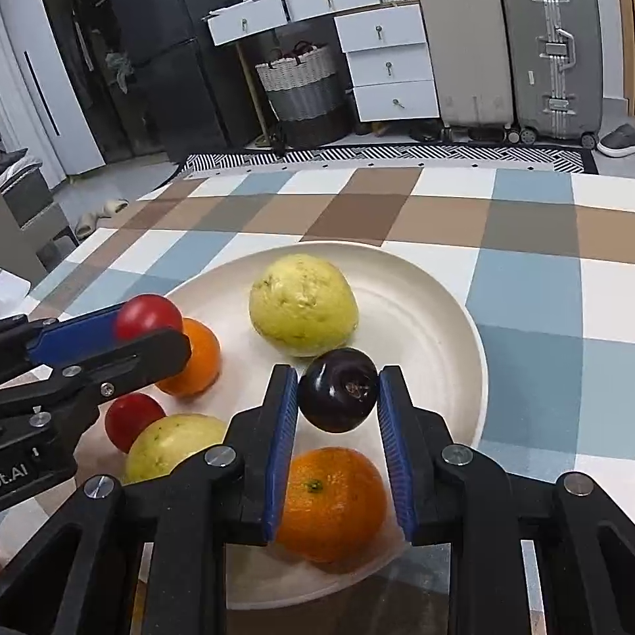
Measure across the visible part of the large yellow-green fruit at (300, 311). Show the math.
Physical span: about 4.6 cm
Opposite edges: (273, 344), (338, 268)
Span in pixels = sqrt((338 - 273)^2 + (344 - 268)^2) = 100 px
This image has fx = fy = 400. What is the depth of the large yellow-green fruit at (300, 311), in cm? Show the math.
Distance = focal length * physical span / span in pixels = 400 * 4.6 / 100 = 18.4 cm
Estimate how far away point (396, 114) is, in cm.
169.0
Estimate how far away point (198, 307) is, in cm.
24.2
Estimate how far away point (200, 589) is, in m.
0.046
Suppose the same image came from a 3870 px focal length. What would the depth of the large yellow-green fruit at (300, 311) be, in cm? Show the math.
Distance = focal length * physical span / span in pixels = 3870 * 4.6 / 100 = 178.0 cm
